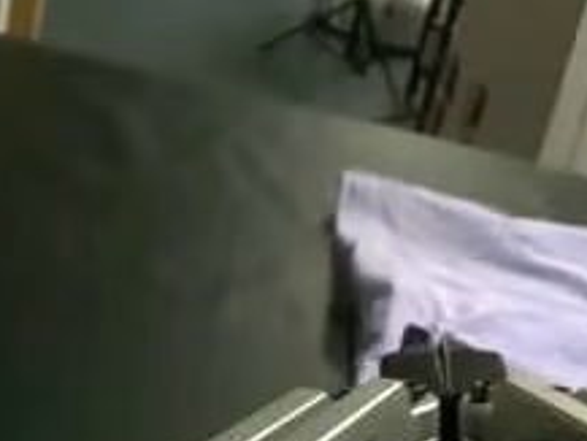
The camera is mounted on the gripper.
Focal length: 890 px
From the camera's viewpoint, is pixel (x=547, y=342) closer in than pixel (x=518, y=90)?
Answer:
yes
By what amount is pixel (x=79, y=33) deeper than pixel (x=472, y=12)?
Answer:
about 4.2 ft
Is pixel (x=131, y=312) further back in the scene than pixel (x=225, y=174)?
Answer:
no
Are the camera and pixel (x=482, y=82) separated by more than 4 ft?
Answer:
yes
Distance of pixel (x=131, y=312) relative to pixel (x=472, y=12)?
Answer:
about 5.3 ft
